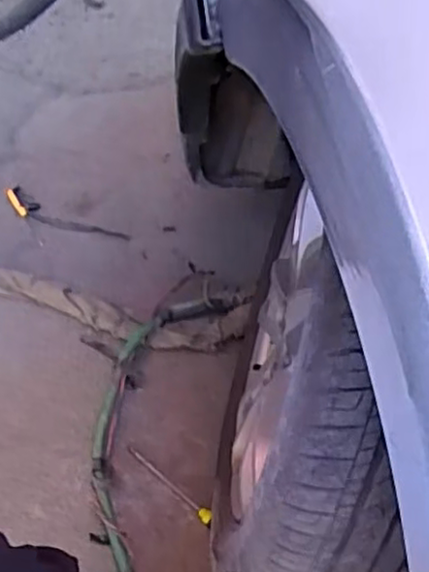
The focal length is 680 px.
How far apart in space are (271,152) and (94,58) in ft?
2.271

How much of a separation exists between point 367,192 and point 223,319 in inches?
27.02

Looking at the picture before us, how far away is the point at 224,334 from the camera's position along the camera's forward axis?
1.056 m

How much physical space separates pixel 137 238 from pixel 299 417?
737 millimetres

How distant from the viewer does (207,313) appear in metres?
1.073

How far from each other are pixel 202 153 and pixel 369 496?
1.777ft

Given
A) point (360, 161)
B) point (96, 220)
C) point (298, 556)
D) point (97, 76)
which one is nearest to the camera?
point (360, 161)

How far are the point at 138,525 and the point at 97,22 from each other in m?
1.034

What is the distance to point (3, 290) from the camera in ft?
3.546

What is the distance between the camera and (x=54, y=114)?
4.320 ft

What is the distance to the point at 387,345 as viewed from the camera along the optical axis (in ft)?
1.210

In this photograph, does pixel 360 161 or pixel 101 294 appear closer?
pixel 360 161

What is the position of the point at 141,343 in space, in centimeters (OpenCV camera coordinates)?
(-11.2, 8.9, 103.4)

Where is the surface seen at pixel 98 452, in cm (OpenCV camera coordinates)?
(-16.2, 23.3, 92.3)

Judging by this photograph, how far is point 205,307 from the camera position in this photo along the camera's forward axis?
1080mm

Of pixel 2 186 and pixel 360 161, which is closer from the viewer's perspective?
pixel 360 161

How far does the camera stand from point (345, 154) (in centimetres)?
39.5

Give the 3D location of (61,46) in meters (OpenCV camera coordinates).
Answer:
(-0.322, -0.490, 1.489)

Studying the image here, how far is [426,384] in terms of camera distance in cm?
34.1

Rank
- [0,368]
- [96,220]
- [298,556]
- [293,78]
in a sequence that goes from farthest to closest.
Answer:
[96,220] > [0,368] > [298,556] > [293,78]

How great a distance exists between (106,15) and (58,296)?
0.684 meters

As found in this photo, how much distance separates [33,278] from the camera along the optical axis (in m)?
1.080

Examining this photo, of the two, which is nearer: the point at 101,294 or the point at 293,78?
the point at 293,78
